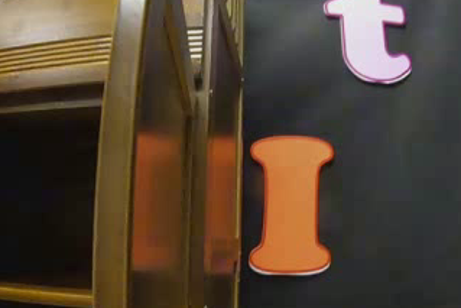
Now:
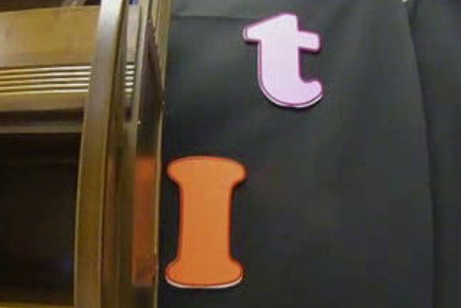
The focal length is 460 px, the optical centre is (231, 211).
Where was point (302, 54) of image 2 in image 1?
[387, 28]
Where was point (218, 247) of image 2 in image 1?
[305, 232]
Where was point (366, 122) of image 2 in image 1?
[457, 97]
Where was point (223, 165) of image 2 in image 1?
[310, 145]
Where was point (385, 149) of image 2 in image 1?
out of view
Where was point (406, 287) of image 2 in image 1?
out of view
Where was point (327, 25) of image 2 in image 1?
out of view
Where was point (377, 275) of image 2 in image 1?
out of view
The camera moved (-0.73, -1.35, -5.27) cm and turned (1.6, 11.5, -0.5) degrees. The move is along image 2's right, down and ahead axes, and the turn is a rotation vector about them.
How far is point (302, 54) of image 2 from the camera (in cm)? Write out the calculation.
In image 1: (387, 28)
Lens distortion: too large to triangulate
Estimated depth: about 111.3 cm
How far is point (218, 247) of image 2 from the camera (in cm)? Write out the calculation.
In image 1: (305, 232)
Lens distortion: too large to triangulate
Estimated depth: about 100.8 cm
